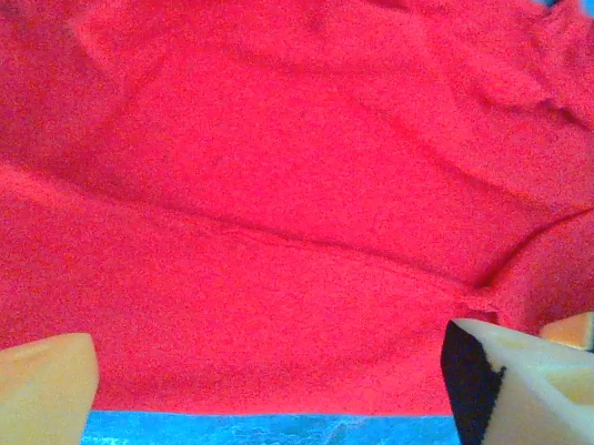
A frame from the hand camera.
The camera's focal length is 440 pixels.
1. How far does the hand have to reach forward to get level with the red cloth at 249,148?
14.3 centimeters
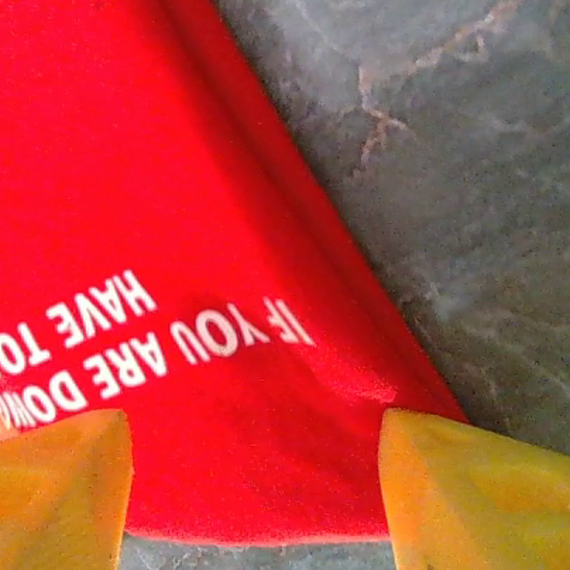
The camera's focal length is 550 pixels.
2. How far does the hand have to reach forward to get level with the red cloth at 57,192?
2.6 centimeters
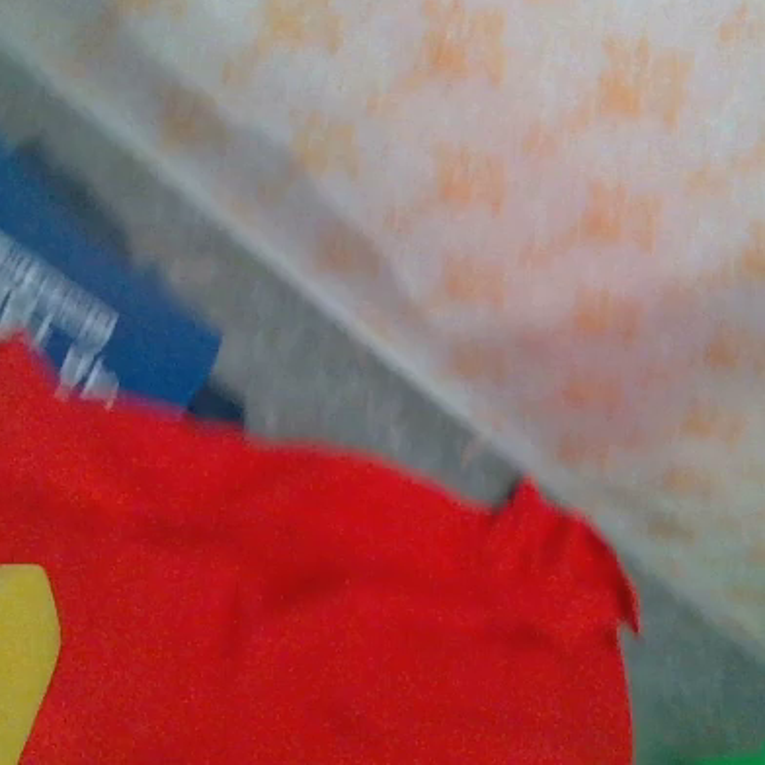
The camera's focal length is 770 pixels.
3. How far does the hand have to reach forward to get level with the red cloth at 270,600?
24.2 centimeters
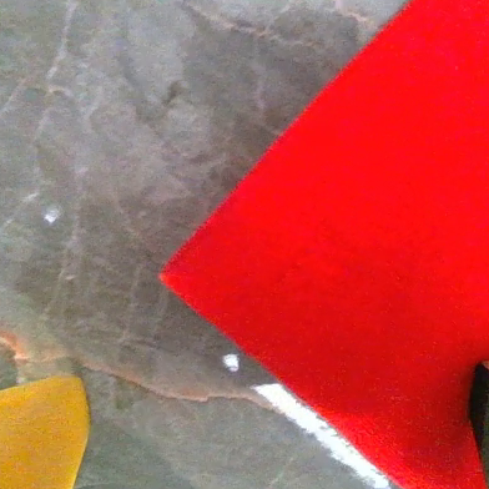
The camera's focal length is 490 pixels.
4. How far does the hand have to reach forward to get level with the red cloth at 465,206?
0.8 centimeters
